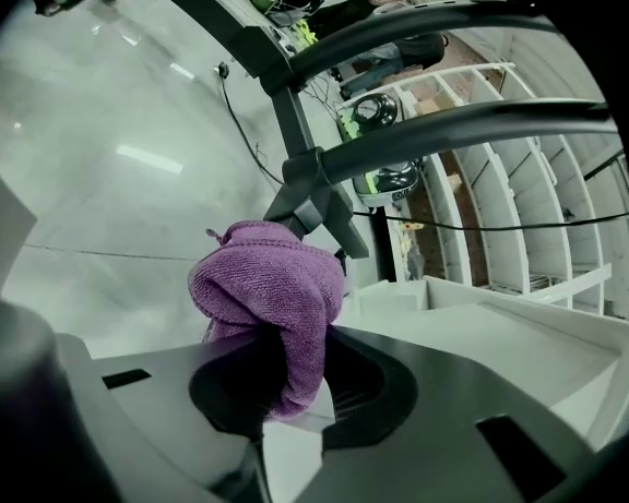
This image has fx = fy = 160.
measured depth of point (301, 368):
82 mm
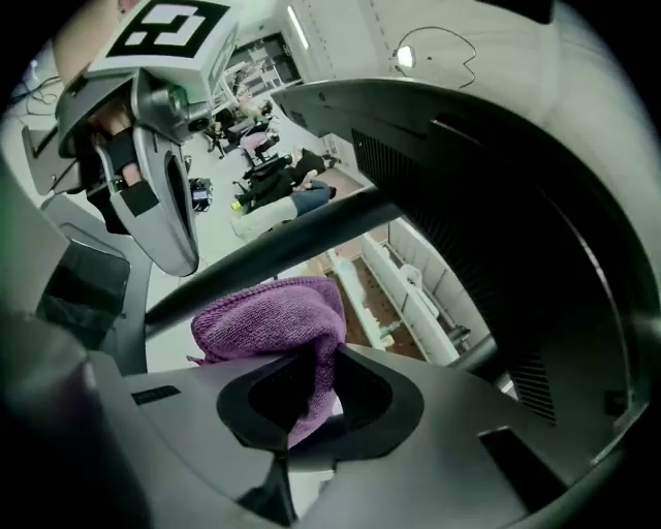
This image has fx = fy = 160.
measured depth of the purple cloth seen at (272, 316):
85 mm
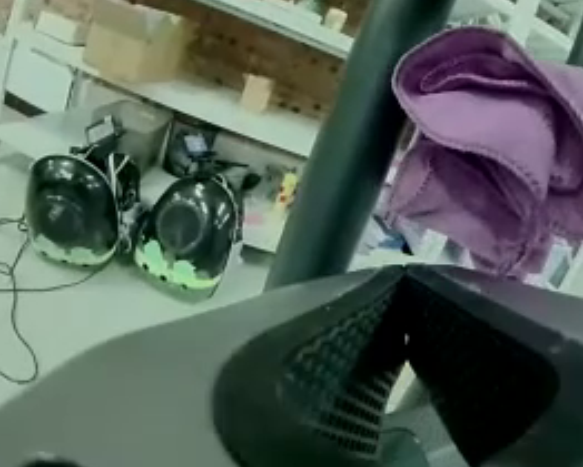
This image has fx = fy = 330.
measured depth of the TV stand seen at (381, 65):
158 mm
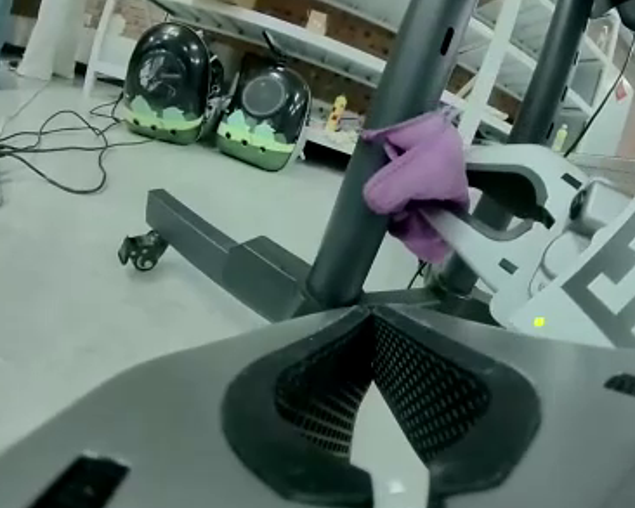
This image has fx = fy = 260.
measured depth of point (509, 125):
1082 mm
